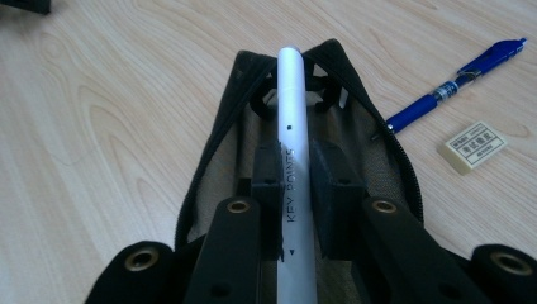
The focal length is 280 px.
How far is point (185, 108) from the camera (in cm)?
22.3
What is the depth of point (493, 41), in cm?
22.0
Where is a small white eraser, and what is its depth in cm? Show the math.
Pixel: (478, 142)
Endpoints: (449, 163), (494, 130)
Apparent size = sqrt((494 - 449)^2 + (163 - 130)^2) = 56 px
True size ≈ 3.4 cm
Distance from the camera = focal length * true size / apparent size = 280 * 3.4 / 56 = 17.0 cm
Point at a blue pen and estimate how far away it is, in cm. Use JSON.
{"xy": [505, 48], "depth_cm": 20.4}
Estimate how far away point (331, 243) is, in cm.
7.7
